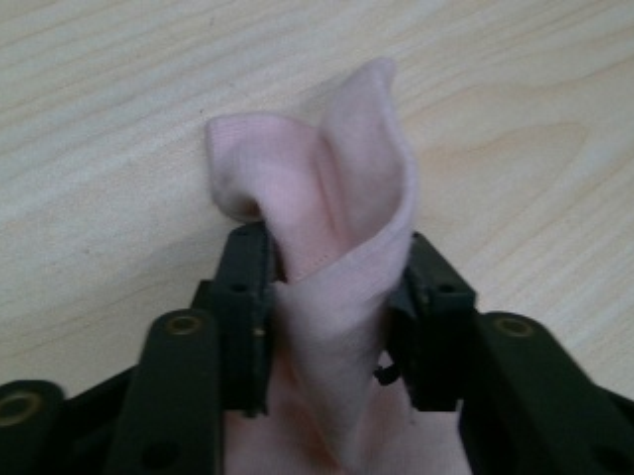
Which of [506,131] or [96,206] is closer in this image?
[96,206]

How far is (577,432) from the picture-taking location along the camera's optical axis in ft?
0.171

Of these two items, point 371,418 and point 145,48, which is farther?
point 145,48

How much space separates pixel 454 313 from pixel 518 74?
0.095 meters

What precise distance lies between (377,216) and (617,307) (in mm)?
87

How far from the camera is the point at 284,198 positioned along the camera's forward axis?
9.4cm

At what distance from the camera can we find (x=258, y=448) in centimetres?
8.8

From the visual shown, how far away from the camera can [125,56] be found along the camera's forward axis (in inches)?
4.41

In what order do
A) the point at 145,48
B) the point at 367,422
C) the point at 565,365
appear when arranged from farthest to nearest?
the point at 145,48
the point at 367,422
the point at 565,365

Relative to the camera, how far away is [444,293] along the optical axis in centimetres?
7.5

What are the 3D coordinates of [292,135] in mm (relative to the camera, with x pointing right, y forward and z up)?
(-6, 100, 24)

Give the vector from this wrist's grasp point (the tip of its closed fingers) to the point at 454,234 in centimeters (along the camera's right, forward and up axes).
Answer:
(3.7, 1.0, 0.7)

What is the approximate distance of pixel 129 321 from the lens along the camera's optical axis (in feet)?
0.338

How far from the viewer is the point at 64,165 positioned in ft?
0.344

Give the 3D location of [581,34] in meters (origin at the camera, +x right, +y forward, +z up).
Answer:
(0.084, 0.142, 0.065)

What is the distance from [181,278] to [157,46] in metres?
0.064

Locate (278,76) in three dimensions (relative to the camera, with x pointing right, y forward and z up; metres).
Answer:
(-0.011, 0.119, 0.045)

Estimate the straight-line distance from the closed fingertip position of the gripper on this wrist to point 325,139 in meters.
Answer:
0.032

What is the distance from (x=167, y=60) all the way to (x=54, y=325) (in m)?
0.075

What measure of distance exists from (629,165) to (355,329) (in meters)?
0.111

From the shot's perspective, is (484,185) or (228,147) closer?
(228,147)

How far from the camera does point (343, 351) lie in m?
0.083

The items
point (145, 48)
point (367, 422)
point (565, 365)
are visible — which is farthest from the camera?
point (145, 48)

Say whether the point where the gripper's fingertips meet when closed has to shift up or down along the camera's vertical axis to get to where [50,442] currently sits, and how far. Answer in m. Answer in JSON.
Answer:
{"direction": "down", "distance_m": 0.019}

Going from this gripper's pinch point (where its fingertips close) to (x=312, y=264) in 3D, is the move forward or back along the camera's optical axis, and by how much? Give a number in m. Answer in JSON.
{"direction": "back", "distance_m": 0.021}

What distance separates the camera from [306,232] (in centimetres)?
9.3
